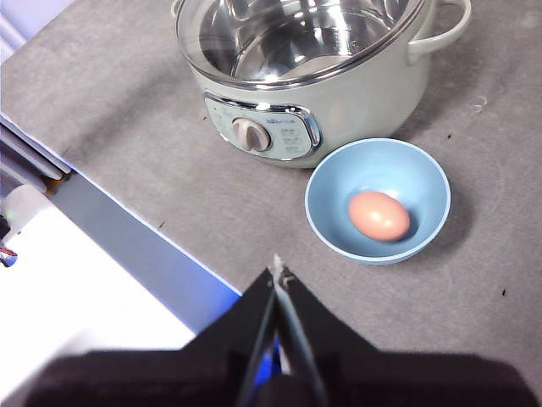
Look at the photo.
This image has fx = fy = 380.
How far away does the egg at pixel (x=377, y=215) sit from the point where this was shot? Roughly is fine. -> about 34 centimeters
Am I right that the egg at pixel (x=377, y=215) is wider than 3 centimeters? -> yes
